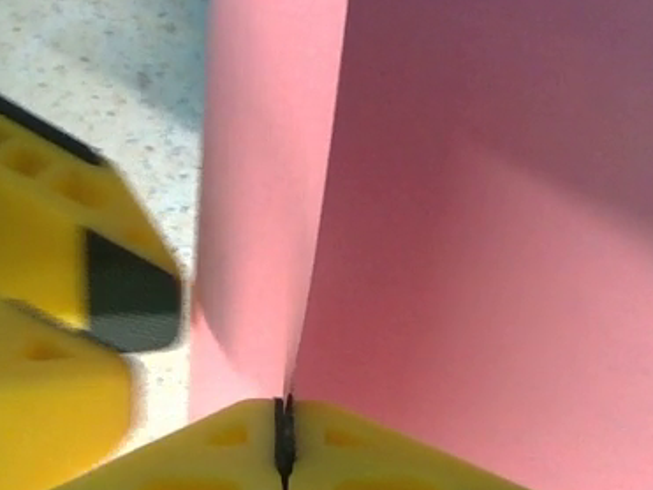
Let me know the depth of pixel (344, 475). [inches] Reply in plain English. That's 2.8 inches.
Which sits further from the lens, pixel (553, 460) or pixel (187, 226)? Reply in plain English. Pixel (187, 226) is more distant.
I'd like the distance from the camera to pixel (87, 89). [inches] Reply in plain English. That's 9.3 inches.
Camera distance of pixel (182, 159), in inches? Reply in plain English. I'd say 8.1 inches.
Depth of pixel (183, 36) from the viewer, in inches? Reply in plain English. About 7.7 inches.
Depth estimate for pixel (88, 150), please. [inches] Reply in plain English. Around 5.5 inches.
